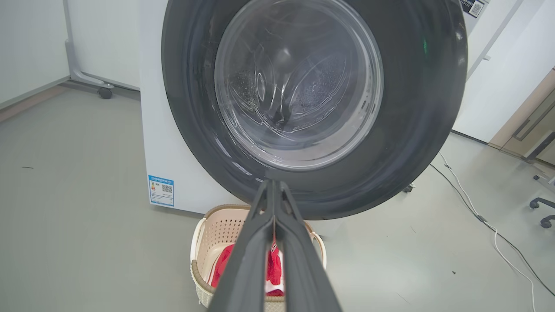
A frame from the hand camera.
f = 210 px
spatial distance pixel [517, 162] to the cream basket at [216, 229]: 441 centimetres
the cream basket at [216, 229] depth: 57 centimetres
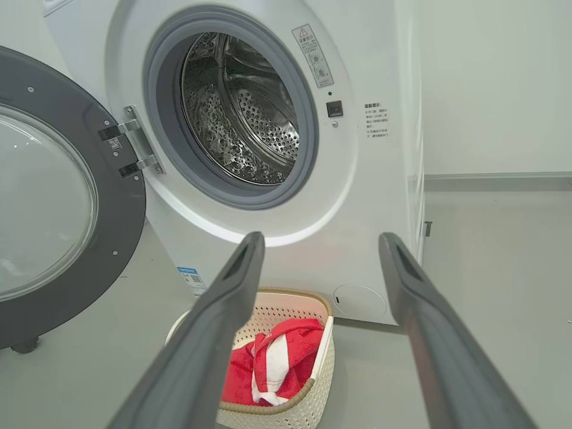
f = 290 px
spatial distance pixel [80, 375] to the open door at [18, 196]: 52 centimetres
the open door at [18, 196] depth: 45 centimetres
